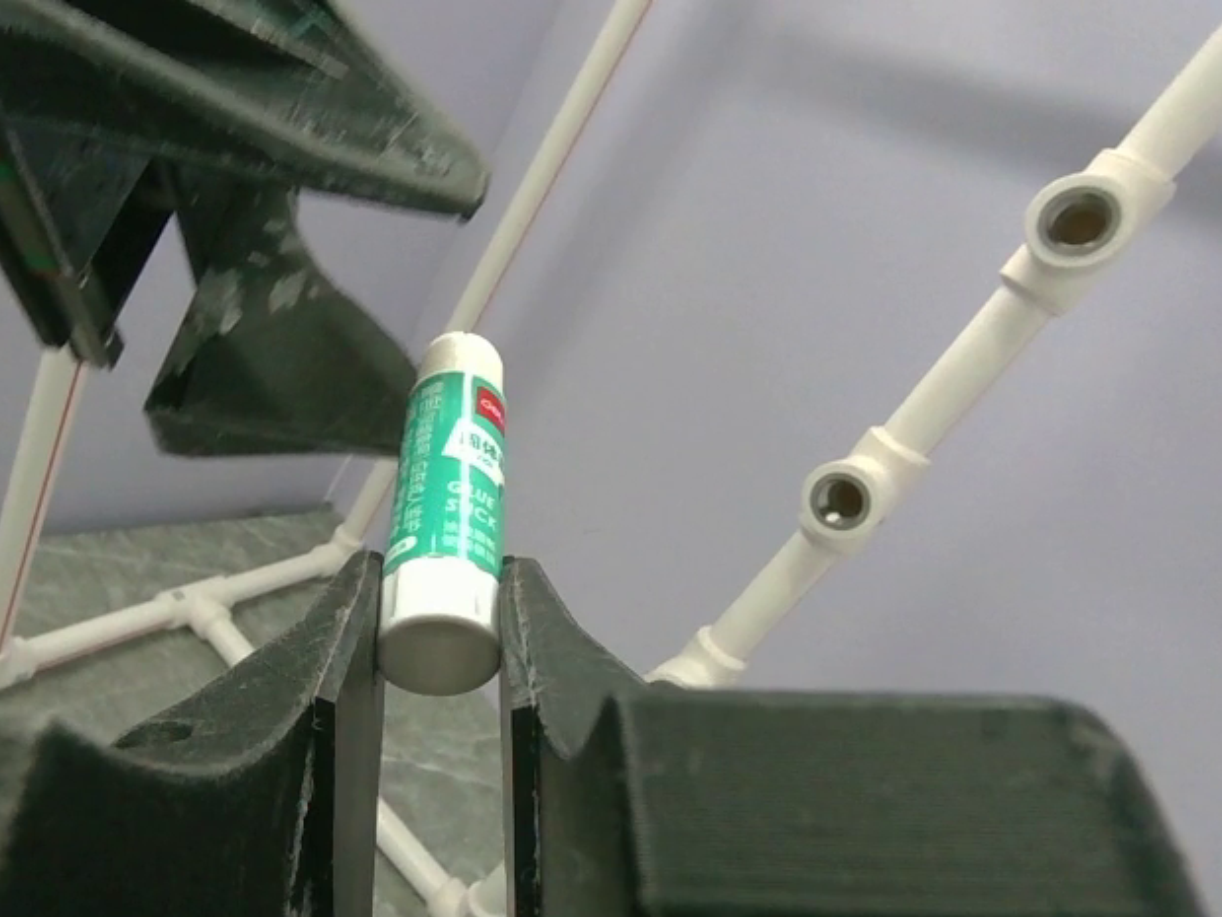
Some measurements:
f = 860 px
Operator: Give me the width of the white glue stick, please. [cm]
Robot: ~1.8 cm
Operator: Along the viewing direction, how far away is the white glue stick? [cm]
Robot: ~12.3 cm
